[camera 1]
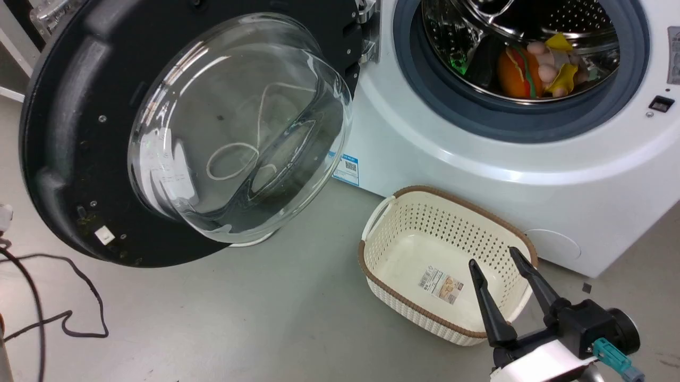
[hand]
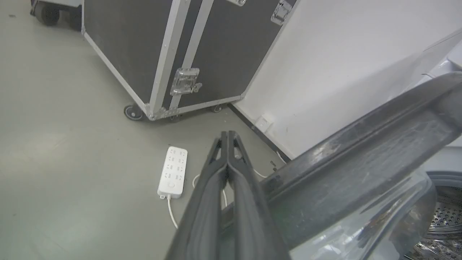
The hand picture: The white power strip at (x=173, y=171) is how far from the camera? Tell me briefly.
The white power strip at (x=173, y=171) sits about 76.7 cm away.
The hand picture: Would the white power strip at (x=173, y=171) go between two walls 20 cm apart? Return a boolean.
True
